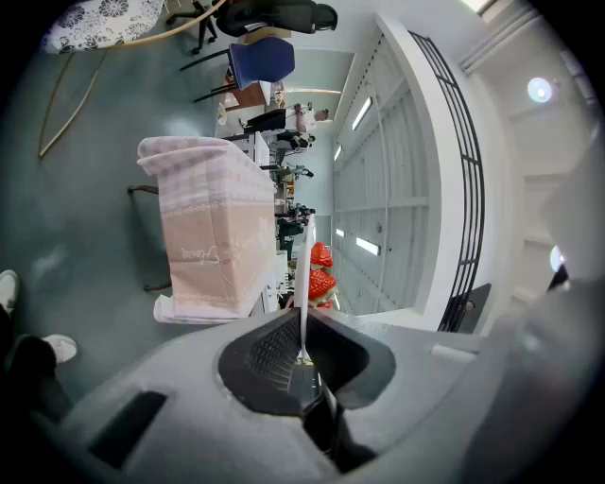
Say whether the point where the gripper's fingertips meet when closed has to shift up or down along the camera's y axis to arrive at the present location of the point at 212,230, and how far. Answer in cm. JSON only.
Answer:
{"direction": "up", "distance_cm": 8.2}

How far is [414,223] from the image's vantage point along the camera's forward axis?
1928mm

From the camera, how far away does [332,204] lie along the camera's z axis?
5.165 meters

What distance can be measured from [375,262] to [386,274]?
59.0cm

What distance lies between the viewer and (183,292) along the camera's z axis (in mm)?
449

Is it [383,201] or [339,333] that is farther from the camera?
[383,201]

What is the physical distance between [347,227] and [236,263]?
4.981m

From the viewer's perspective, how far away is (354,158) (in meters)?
4.060

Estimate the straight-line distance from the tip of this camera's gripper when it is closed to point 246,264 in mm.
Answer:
480

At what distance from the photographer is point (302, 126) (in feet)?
6.925

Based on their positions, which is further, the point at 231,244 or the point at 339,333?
the point at 231,244

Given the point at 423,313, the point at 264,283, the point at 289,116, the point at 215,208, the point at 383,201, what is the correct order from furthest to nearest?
1. the point at 383,201
2. the point at 289,116
3. the point at 423,313
4. the point at 264,283
5. the point at 215,208

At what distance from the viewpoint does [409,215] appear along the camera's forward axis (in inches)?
79.75

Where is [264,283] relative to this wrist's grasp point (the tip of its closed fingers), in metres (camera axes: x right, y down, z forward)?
(-0.218, 0.187, 0.633)

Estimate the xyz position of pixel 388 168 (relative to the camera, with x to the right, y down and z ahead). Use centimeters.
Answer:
(169.4, -140.2, 241.9)

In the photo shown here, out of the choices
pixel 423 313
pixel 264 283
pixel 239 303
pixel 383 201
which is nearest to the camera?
pixel 239 303

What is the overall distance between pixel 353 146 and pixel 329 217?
2595 millimetres

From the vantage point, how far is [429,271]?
1.361 metres

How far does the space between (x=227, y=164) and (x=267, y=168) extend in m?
0.950

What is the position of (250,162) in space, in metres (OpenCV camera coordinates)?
(-0.226, -0.337, 0.559)

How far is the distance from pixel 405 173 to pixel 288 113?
226.0 cm

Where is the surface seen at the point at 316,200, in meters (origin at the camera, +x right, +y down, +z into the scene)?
(0.494, -1.407, 5.113)

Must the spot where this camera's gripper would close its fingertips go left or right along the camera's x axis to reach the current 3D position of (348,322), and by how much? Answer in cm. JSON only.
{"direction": "right", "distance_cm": 2.0}

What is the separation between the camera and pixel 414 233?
1945 millimetres

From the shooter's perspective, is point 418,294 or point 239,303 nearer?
point 239,303

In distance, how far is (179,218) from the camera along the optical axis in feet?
1.315

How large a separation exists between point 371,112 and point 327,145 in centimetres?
253.6
